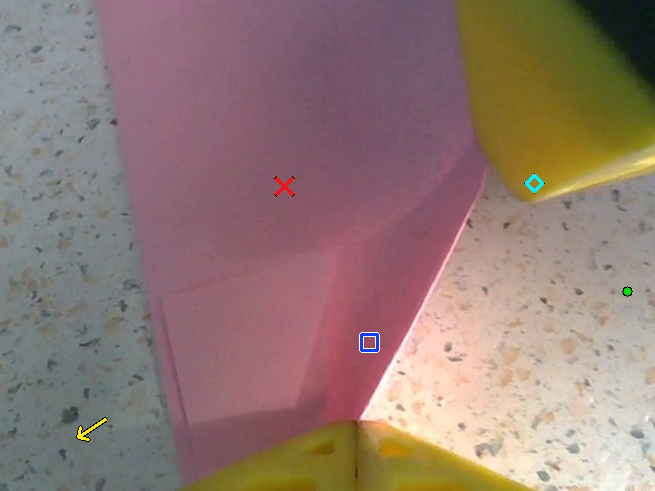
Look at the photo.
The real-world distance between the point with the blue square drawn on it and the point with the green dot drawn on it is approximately 6.1 centimeters.
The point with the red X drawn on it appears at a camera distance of 12.6 centimeters.
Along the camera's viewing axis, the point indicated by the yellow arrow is 10.8 centimeters out.
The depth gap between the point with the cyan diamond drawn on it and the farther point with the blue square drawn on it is 4.7 centimeters.
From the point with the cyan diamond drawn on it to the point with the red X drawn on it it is 7.2 centimeters.
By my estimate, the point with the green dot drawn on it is 11.4 centimeters from the camera.
